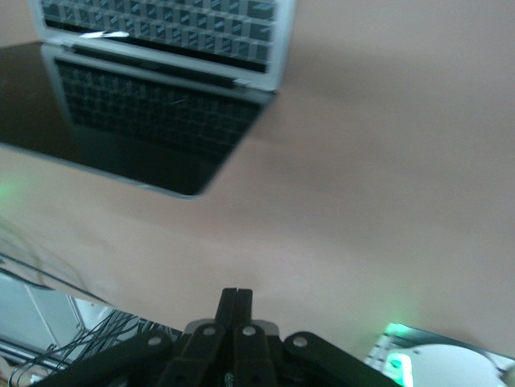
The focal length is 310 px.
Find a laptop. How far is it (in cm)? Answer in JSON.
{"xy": [162, 84], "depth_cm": 32.5}
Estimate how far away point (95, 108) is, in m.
0.26
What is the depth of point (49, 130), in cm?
21.8
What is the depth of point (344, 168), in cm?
37.2
